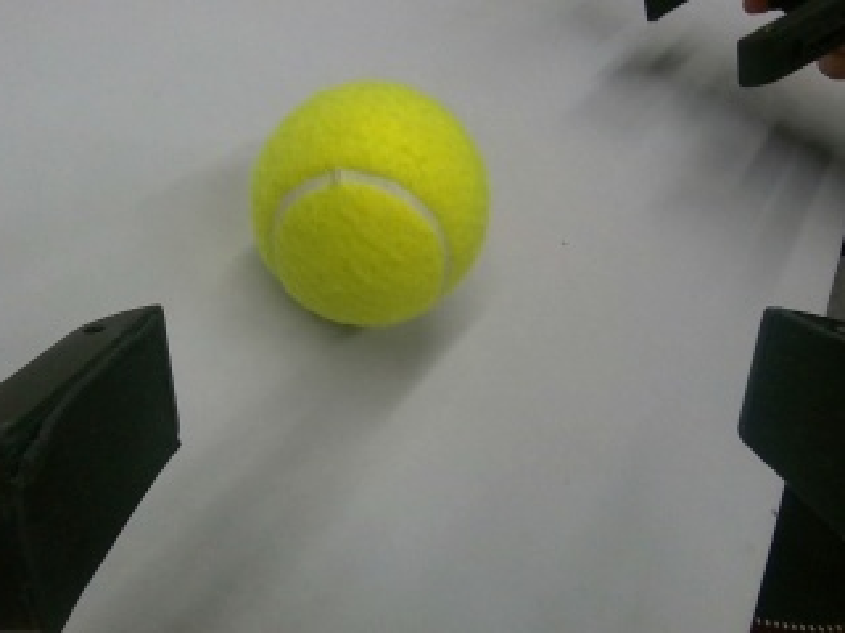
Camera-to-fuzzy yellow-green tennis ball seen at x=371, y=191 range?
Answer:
13 cm.
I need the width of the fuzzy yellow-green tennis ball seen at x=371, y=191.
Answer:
6 cm.
